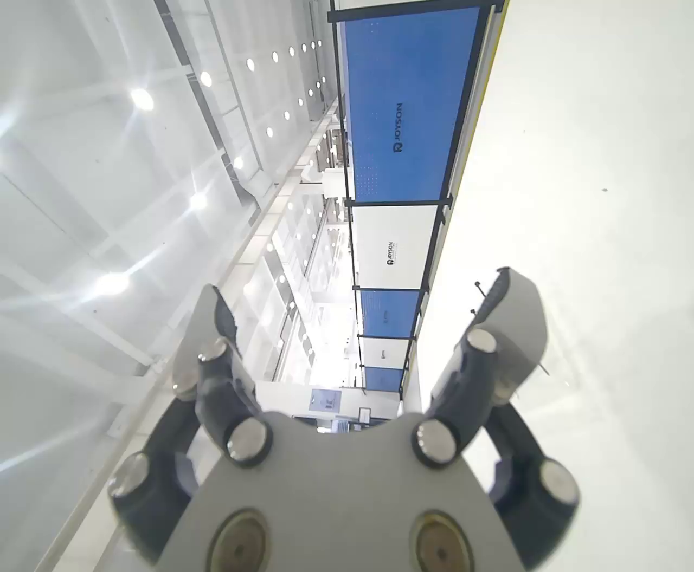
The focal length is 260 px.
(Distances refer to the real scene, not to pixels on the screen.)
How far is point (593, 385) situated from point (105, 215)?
12.518 feet

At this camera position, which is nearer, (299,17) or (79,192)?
(79,192)

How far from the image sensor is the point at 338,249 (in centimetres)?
655.3

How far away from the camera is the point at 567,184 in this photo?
0.200 m

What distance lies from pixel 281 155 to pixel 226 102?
1.585 meters

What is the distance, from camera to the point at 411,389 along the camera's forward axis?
4.295m

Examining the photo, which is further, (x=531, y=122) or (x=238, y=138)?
(x=238, y=138)

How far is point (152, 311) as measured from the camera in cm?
340.1

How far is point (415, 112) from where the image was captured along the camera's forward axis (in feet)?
6.585

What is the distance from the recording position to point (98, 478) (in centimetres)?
293.0

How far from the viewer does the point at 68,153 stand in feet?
7.339

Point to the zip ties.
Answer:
(477,285)

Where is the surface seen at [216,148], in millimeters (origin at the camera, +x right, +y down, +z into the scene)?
(-2186, -2010, 3901)

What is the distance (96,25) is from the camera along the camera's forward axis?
228.6cm

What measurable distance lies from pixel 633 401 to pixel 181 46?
4.883 m

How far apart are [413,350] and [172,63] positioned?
5.370 meters

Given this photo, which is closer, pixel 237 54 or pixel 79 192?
pixel 79 192

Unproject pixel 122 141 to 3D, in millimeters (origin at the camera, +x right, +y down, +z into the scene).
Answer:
(-2535, -1459, 2654)
